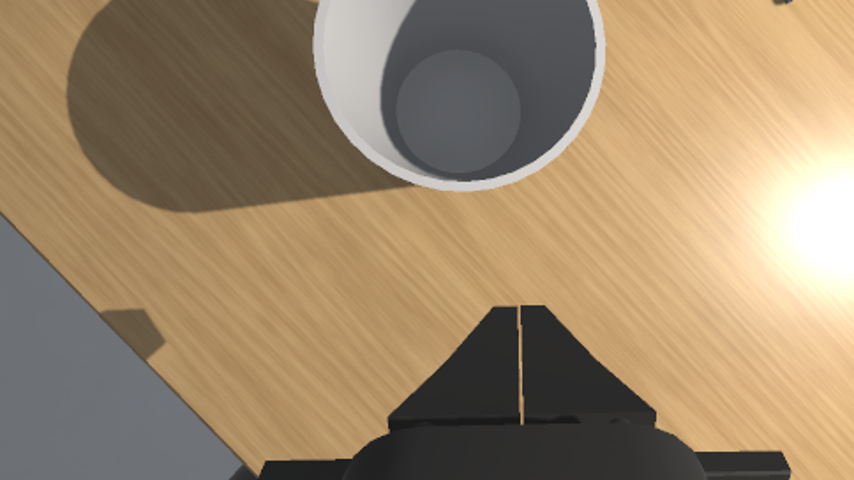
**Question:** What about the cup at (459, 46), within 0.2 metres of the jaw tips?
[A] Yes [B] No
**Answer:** A

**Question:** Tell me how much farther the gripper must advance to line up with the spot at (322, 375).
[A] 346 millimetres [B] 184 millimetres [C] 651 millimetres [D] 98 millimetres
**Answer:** D

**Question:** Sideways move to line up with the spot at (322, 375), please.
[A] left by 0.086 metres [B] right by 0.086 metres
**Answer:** A

